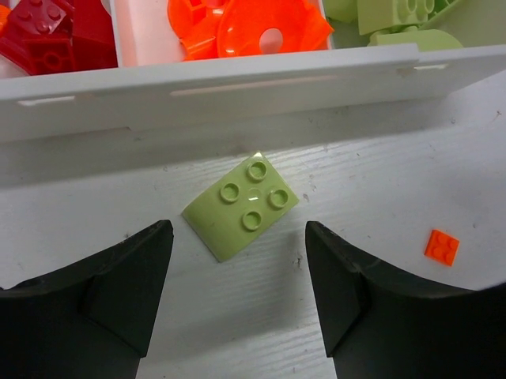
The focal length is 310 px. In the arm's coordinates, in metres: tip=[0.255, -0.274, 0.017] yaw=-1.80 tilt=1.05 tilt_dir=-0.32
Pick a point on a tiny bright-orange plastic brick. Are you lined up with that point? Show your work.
Tiny bright-orange plastic brick: pixel (441, 249)
Spot straight below the gripper: (242, 227)
Offset right in the picture ~ 0.114 m
Offset up in the picture ~ -0.012 m
Picture right, in the arm's axes = (cos(yaw), sin(yaw)) = (cos(-1.80), sin(-1.80)) = (-0.227, -0.974)
Picture up, in the arm's axes = (-sin(yaw), cos(yaw)) = (0.974, -0.227)
Move = offset right * picture right + offset up * picture up = 0.114 * (-0.227, -0.974) + (-0.012) * (0.974, -0.227) = (-0.038, -0.108) m
New position = tip + move = (0.255, -0.274) + (-0.038, -0.108) = (0.217, -0.382) m
Length of the move = sqrt((-0.038)**2 + (-0.108)**2) = 0.114 m
Lined up (within 0.02 m)? 0.114 >= 0.02, so no
